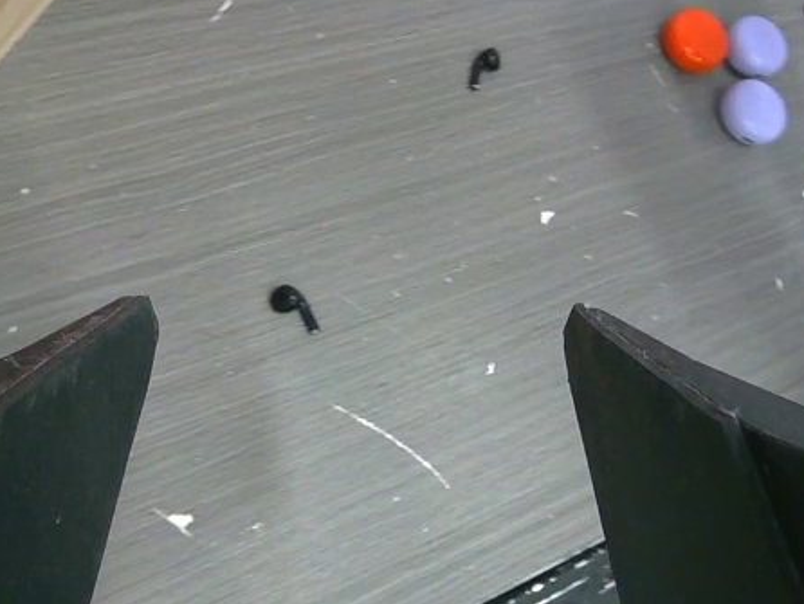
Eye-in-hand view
can u tell if the tiny black earbud located at [285, 302] is left or right of gripper
left
Advance the TCP 30 cm along its approach direction: would it remain short of the tiny black earbud located at [285, 302]? Reply YES or NO.
NO
